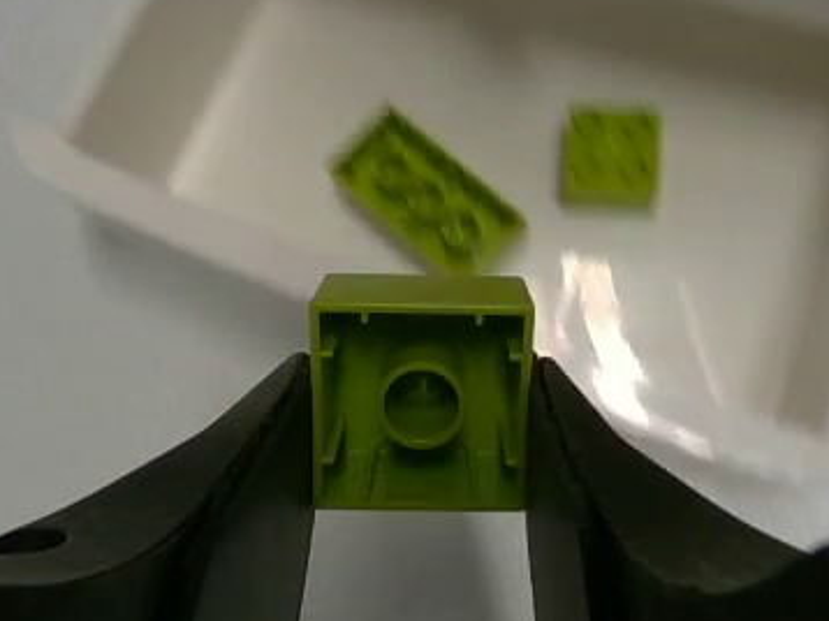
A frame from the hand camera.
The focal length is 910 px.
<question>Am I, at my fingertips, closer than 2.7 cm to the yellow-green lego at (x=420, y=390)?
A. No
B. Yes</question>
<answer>B</answer>
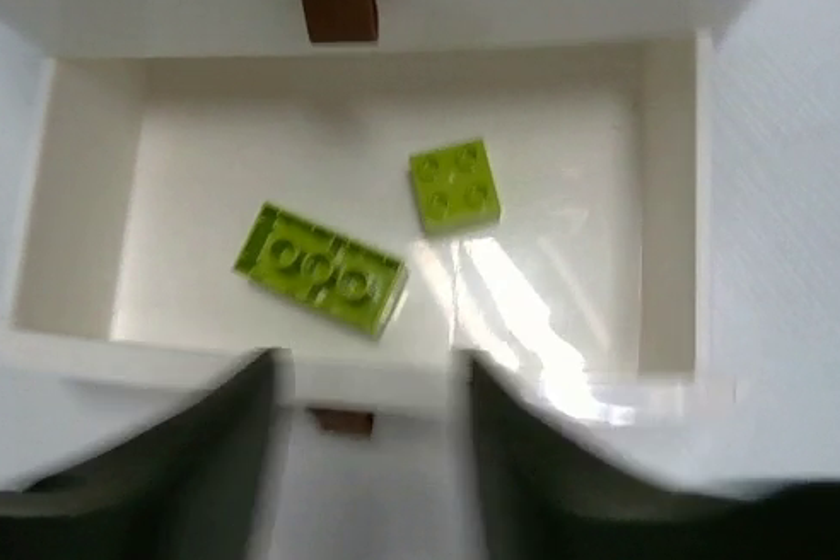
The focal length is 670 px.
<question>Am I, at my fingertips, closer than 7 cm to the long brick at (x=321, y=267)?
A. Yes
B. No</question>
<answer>B</answer>
